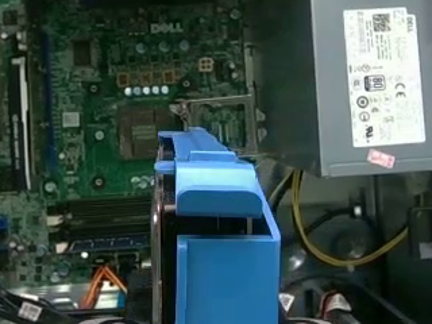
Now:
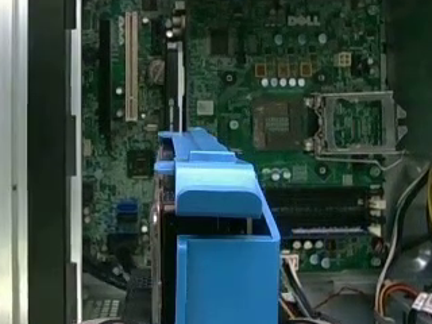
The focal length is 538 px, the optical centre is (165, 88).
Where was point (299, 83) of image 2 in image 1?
[162, 90]
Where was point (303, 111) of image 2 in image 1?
[169, 118]
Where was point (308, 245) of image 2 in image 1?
hidden
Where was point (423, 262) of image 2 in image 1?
[298, 261]
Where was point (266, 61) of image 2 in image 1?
[130, 70]
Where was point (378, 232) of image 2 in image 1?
hidden
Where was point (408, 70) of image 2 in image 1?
[264, 73]
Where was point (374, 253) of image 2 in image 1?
hidden
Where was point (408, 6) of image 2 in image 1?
[261, 9]
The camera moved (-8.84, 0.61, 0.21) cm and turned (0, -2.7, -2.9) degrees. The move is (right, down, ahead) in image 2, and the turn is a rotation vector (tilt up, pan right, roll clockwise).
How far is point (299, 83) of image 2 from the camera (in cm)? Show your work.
In image 1: (162, 90)
Lens distortion: small
Corrected for the turn = (162, 90) rotated by (0, 2.7, 2.9) degrees = (187, 90)
Disparity in x = 187 - 299 = -112 px
Pixels from centre = 187 - 165 = 22 px
Depth = (focal length × move right - pixels from centre × move ahead) / disparity = (538 × (-8.84) - 22 × 0.21) / (-112) = (-4755.92 - 4.62) / (-112) = -4760.54 / (-112) = 42.5 cm
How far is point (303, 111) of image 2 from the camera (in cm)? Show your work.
In image 1: (169, 118)
Lens distortion: small
Corrected for the turn = (169, 118) rotated by (0, 2.7, 2.9) degrees = (193, 119)
Disparity in x = 193 - 303 = -110 px
Pixels from centre = 193 - 165 = 28 px
Depth = (focal length × move right - pixels from centre × move ahead) / disparity = (538 × (-8.84) - 28 × 0.21) / (-110) = (-4755.92 - 5.88) / (-110) = -4761.8 / (-110) = 43.3 cm
